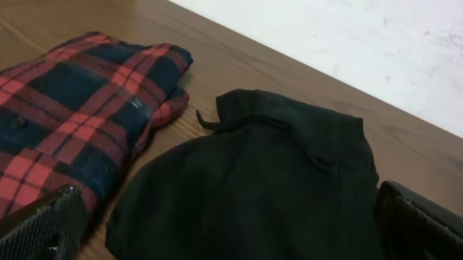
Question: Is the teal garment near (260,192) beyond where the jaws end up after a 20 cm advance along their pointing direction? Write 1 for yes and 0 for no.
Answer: 0

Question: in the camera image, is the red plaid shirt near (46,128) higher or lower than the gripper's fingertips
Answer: Higher.

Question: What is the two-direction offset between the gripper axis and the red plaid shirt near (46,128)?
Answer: Left: 13.8 cm, down: 5.9 cm.

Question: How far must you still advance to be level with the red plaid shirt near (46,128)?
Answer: 13.0 cm.

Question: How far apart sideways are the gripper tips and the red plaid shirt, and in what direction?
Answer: Left: 13.8 cm.

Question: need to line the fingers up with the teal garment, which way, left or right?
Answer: Right.

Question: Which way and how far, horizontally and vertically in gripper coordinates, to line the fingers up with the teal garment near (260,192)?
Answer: Right: 3.1 cm, down: 11.3 cm.

